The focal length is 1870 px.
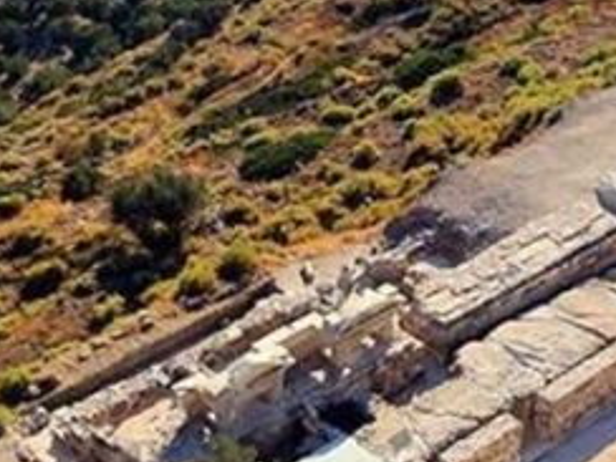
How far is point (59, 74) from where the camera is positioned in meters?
67.8

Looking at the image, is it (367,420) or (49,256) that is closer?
(367,420)

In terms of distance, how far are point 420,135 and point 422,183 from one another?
9.57 ft

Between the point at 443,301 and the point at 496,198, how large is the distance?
492 centimetres

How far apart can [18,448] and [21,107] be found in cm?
3510

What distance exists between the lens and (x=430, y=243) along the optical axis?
3702cm

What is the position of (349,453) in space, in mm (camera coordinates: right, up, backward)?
(684, -3572, -30174)

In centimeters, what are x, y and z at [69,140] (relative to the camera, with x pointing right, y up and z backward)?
(-696, 267, -5602)

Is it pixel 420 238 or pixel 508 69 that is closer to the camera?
pixel 420 238

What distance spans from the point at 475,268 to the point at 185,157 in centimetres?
1505

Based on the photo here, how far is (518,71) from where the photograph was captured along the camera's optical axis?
4724cm

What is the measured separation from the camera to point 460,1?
188ft

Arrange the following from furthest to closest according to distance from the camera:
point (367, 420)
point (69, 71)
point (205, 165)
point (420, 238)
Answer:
point (69, 71), point (205, 165), point (420, 238), point (367, 420)

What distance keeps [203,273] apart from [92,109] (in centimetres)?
2379

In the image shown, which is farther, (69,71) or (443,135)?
(69,71)

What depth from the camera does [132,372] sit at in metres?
34.8

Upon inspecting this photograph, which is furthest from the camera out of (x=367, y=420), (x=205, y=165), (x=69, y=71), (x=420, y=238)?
(x=69, y=71)

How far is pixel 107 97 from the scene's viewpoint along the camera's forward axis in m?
61.7

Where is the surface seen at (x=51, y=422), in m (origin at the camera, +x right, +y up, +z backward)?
(-4.33, -3.27, -32.40)

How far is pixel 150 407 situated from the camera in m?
32.1

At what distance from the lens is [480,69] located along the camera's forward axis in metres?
48.3

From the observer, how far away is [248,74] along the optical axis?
194 feet

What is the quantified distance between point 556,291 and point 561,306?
0.62 meters
